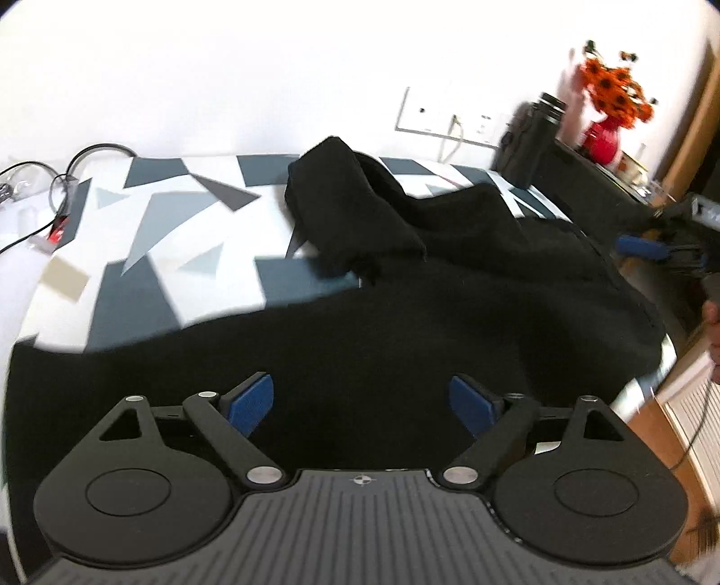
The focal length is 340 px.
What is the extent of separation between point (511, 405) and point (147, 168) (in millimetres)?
552

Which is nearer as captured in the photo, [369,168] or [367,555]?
[367,555]

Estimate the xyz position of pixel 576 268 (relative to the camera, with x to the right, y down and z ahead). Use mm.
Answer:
(301, -41, 407)

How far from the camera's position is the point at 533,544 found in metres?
0.038

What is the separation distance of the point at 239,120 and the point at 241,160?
0.070m

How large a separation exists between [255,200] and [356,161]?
0.146 metres

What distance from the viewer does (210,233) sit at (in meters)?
0.349

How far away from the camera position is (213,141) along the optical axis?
0.473 m

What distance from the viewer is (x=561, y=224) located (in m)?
0.545

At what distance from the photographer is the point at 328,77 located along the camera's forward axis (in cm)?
46.0

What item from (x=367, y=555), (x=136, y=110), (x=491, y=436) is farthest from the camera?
(x=136, y=110)

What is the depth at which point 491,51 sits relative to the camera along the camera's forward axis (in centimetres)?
48.0

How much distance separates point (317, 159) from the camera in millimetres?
385

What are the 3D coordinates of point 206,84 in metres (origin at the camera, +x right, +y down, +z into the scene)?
(-0.241, -0.326, 0.398)

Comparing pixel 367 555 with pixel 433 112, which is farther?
pixel 433 112

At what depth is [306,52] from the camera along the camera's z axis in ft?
1.367

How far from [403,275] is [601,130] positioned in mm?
756

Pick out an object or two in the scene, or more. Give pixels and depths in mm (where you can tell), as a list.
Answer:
- wall socket plate [446,117]: 571 mm
- black bottle [535,131]: 594 mm
- dark cabinet [598,189]: 595 mm
- black knit sweater [405,315]
- folded sleeve [346,211]: 345 mm
